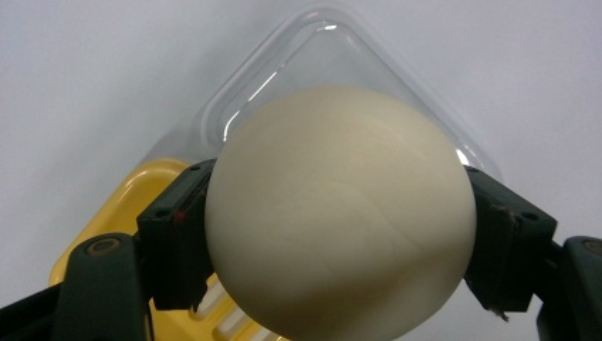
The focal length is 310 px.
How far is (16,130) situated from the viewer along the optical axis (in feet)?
0.578

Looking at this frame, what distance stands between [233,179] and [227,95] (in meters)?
0.102

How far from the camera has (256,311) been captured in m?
0.074

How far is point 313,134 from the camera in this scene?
0.228 ft

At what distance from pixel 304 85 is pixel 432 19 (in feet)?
0.237

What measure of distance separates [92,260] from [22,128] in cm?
17.0

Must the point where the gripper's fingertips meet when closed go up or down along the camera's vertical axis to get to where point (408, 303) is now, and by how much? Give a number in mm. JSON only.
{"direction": "down", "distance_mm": 24}

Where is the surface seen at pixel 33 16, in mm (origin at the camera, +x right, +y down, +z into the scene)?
(-148, -85, 169)

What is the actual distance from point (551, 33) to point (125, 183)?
0.215 metres

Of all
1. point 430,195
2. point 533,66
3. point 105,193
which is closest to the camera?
point 430,195

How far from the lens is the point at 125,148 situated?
0.564 ft

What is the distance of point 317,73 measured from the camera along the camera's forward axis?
16.0cm

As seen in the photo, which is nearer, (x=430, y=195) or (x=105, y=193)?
(x=430, y=195)

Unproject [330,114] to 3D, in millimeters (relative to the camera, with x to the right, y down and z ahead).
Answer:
(7, -13, 71)

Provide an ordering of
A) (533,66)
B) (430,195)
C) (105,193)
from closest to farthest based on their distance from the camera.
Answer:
(430,195) → (533,66) → (105,193)

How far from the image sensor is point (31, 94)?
173 millimetres

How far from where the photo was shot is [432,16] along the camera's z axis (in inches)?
6.06

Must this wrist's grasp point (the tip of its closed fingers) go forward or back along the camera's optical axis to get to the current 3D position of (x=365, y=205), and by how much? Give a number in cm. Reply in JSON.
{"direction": "back", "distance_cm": 4.6}

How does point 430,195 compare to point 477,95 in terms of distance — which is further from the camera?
point 477,95

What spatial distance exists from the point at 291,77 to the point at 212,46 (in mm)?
46

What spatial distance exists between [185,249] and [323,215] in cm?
3.3

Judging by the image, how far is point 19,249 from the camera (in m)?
0.183

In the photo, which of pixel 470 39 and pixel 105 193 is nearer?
pixel 470 39

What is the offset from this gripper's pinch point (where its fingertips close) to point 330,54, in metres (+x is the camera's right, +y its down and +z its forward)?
(0.005, -0.067, 0.045)

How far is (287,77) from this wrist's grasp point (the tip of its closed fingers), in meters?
0.076

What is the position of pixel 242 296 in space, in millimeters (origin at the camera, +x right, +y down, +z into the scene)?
(-14, 31, 75)

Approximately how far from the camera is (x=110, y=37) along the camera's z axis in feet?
0.547
